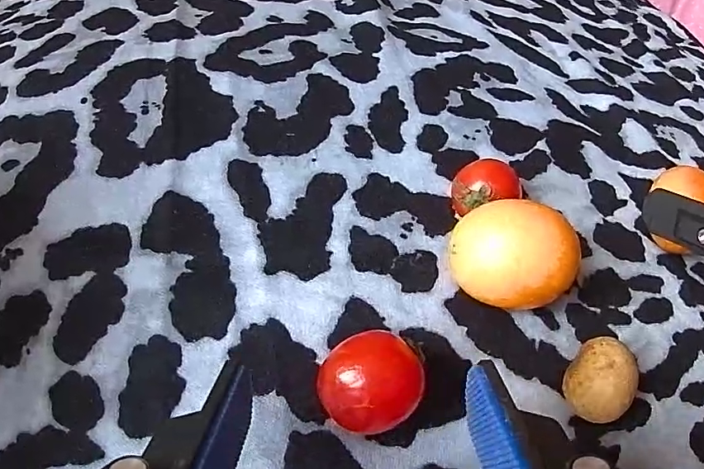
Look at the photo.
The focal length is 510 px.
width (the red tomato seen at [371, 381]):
3 centimetres
